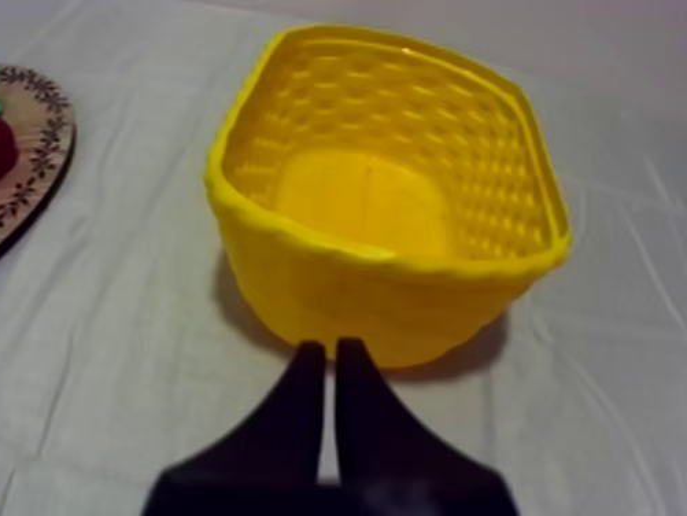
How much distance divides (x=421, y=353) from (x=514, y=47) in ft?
1.542

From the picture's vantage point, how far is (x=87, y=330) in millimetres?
279

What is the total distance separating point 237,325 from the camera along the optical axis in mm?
302

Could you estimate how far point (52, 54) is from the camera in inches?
18.09

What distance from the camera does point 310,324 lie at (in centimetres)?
25.2

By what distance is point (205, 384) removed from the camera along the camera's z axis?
0.273 meters

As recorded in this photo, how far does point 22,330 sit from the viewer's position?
268 mm

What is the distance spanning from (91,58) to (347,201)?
12.21 inches

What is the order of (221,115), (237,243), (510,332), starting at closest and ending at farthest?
(237,243) < (510,332) < (221,115)

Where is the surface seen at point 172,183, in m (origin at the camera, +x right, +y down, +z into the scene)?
(-0.123, -0.054, 0.367)

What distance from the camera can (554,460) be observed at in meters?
0.278

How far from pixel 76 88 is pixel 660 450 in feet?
1.813

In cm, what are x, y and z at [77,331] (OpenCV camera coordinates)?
(-15.2, 4.2, 27.7)

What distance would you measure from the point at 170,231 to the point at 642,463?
1.125 feet

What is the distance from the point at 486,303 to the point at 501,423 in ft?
0.320

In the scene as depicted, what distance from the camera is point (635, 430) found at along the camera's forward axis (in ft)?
0.981

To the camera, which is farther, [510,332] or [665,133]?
[665,133]

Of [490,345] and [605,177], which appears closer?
[490,345]

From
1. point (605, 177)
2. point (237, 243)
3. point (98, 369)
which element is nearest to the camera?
point (237, 243)

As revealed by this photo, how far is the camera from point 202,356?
28.4 cm

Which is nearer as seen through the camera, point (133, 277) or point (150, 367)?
point (150, 367)

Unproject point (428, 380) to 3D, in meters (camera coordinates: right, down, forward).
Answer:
(0.049, 0.071, 0.301)

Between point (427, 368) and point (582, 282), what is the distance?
0.159 m
